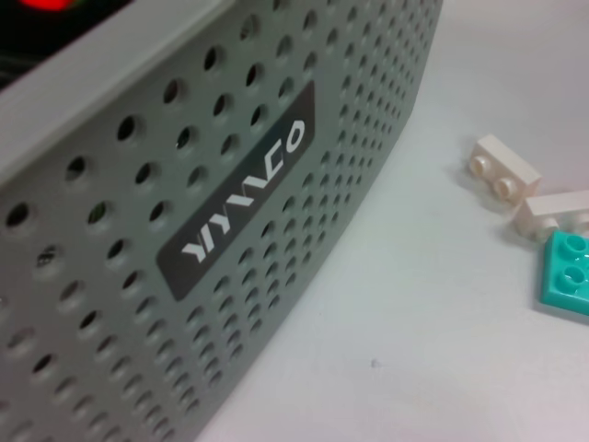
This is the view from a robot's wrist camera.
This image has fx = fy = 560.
1. Looking at this picture, how long is the block seen at (513, 180), in inches? Number only.
1.3
2. Let me know the depth of the block seen at (513, 180). Use inches. Number only.
9.8
